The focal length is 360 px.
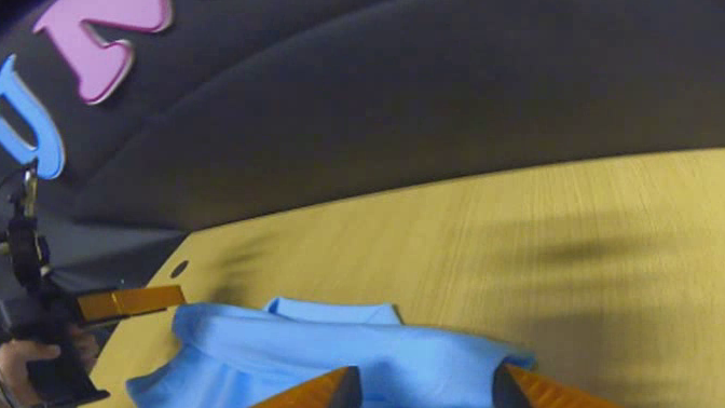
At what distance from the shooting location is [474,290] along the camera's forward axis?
0.227m

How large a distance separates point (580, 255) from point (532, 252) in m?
0.036

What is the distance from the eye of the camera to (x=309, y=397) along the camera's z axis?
11.1cm

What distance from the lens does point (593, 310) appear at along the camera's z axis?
166mm

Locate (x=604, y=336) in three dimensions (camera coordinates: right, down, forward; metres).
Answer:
(0.132, 0.077, 0.148)

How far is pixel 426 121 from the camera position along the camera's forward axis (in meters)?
0.312

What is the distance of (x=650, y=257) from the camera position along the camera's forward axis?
17.2cm

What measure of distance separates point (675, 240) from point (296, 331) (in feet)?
0.936

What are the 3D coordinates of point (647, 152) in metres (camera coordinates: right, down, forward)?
(0.266, -0.071, 0.258)

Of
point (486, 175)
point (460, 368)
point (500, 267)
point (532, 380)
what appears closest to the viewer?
point (532, 380)

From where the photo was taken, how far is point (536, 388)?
0.103m

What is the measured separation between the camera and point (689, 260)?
0.495ft

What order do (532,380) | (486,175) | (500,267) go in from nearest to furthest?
(532,380) < (500,267) < (486,175)

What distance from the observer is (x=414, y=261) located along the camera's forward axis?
284mm

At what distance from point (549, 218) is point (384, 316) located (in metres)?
0.155

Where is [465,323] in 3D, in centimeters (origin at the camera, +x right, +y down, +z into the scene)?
(6.5, 8.4, 20.6)

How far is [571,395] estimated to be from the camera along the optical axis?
3.62 inches

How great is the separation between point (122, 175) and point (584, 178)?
607 millimetres

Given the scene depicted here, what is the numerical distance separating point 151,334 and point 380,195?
1.289ft

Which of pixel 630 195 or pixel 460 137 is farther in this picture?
pixel 460 137

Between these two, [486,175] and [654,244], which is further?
[486,175]

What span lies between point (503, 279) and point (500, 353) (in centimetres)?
6.9

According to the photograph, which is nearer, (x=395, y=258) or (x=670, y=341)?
(x=670, y=341)
